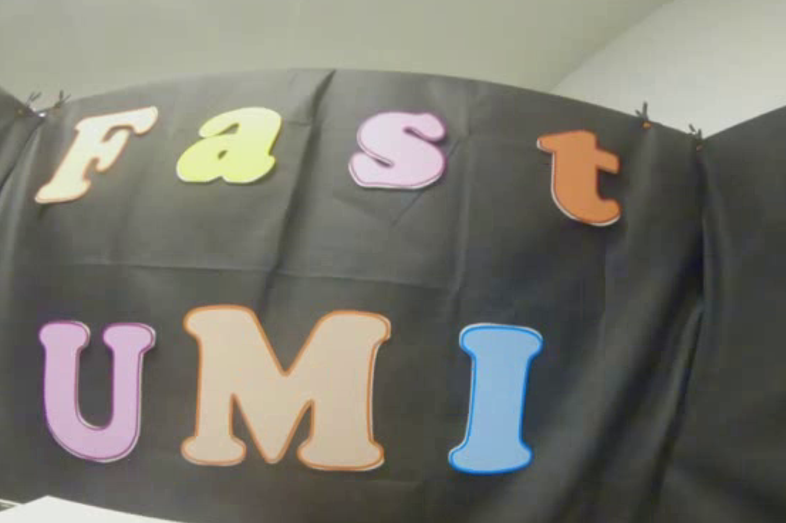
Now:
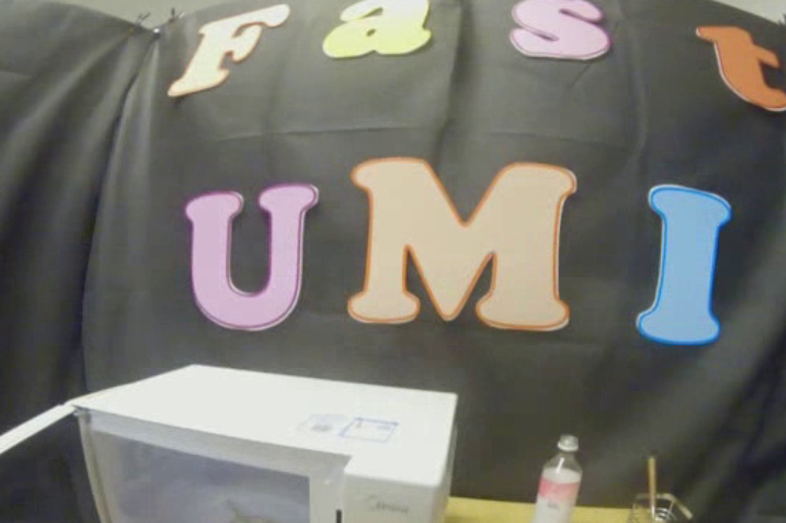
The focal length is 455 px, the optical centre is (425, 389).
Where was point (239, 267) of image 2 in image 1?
[86, 401]
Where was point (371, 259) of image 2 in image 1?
[201, 405]
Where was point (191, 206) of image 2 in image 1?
[44, 332]
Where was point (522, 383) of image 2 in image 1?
[342, 519]
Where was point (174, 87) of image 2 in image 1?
[41, 192]
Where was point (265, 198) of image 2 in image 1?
[108, 334]
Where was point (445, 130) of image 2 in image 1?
[274, 272]
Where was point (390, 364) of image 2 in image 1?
[219, 506]
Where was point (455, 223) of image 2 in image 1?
[276, 373]
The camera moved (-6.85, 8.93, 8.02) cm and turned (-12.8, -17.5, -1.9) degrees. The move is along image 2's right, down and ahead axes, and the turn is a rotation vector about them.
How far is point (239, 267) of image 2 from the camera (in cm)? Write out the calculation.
In image 1: (86, 401)
Lens distortion: too large to triangulate
Estimated depth ~ 77.7 cm
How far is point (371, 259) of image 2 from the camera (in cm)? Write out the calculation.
In image 1: (201, 405)
Lens distortion: too large to triangulate
Estimated depth ~ 73.5 cm
